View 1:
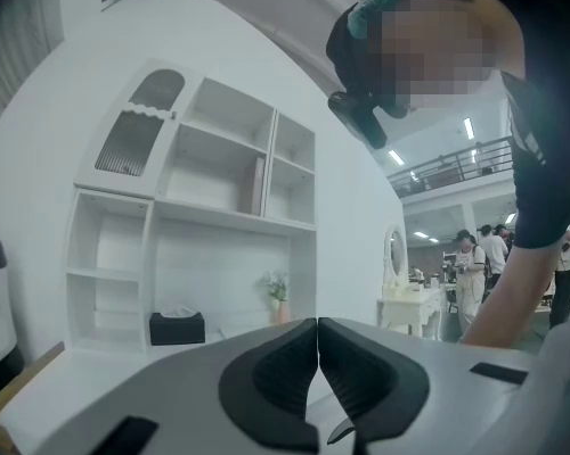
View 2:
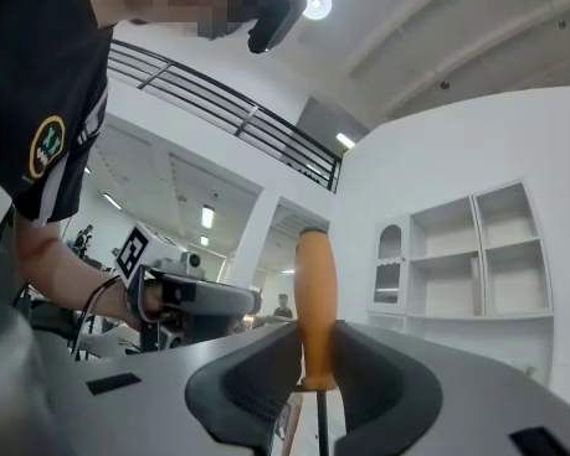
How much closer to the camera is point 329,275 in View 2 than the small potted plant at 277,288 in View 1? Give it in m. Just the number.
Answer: 0.699
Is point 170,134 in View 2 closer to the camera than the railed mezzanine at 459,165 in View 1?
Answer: Yes
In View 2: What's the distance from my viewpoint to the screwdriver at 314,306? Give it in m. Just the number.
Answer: 0.103
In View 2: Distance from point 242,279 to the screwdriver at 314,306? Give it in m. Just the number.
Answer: 1.825
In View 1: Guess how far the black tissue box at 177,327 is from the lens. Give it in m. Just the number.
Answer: 0.543
